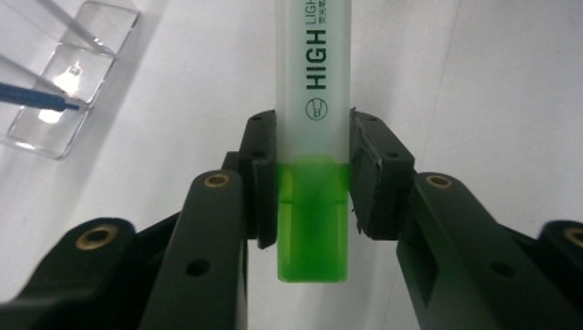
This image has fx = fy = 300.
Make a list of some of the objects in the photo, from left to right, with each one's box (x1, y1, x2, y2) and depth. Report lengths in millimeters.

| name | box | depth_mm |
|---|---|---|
| blue pen | [0, 82, 80, 111] | 177 |
| clear plastic container | [0, 0, 139, 158] | 229 |

